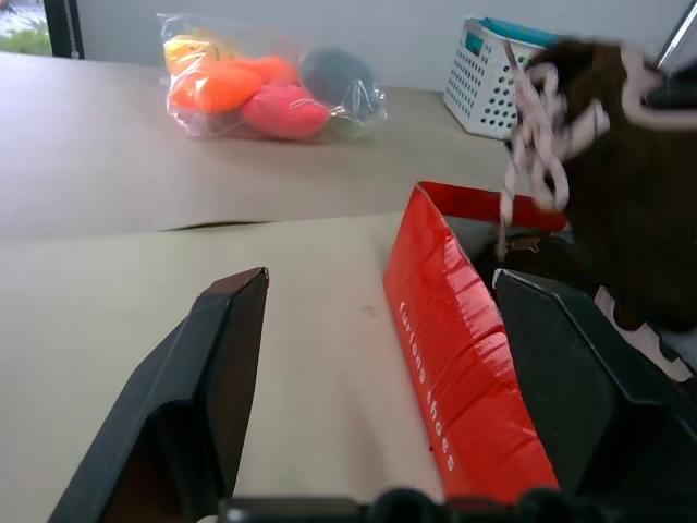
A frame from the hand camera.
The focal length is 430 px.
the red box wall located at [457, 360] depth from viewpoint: 197mm.
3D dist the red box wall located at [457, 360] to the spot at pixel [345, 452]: 68mm.
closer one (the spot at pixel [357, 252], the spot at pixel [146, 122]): The spot at pixel [357, 252].
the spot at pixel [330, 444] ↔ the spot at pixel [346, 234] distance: 187mm.
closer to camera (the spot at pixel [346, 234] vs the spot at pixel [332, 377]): The spot at pixel [332, 377].
